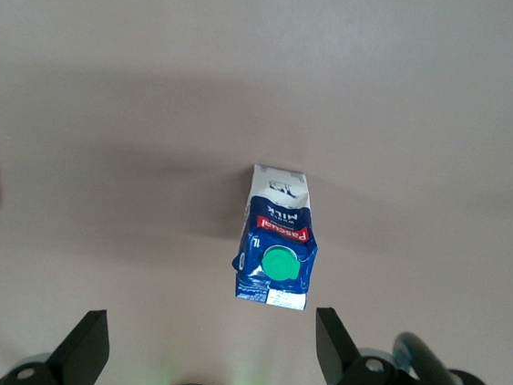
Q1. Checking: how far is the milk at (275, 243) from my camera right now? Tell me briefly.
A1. 340 millimeters.

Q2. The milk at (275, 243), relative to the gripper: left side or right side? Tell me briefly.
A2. It's right for the milk at (275, 243).

